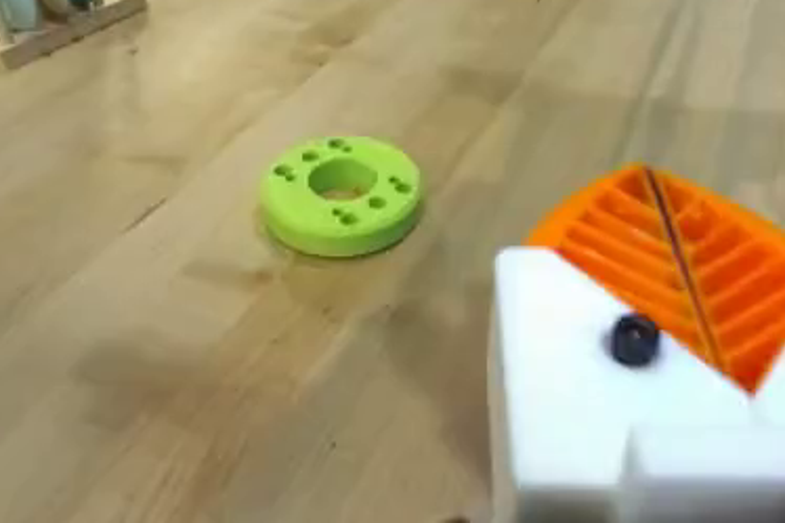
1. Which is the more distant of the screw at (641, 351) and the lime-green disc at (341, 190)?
Farther: the lime-green disc
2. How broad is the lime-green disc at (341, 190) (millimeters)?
Around 85 mm across.
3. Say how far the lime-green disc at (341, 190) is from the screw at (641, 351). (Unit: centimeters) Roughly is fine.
roughly 34 cm
